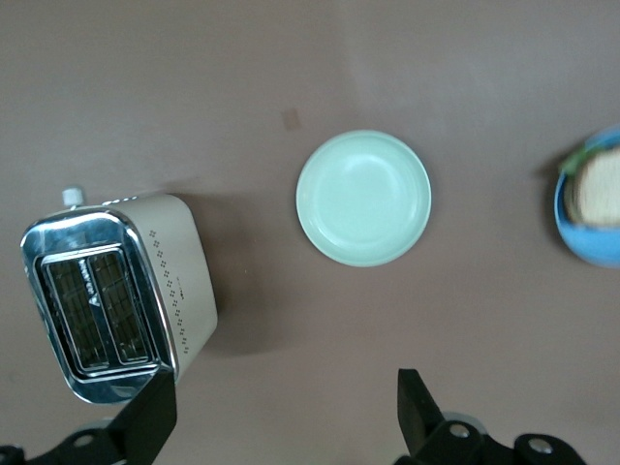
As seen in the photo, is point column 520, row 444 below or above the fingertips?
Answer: Below
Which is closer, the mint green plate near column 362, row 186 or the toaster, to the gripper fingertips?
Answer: The toaster
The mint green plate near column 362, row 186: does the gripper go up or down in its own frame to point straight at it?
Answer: Up
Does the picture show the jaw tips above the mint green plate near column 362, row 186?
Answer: No
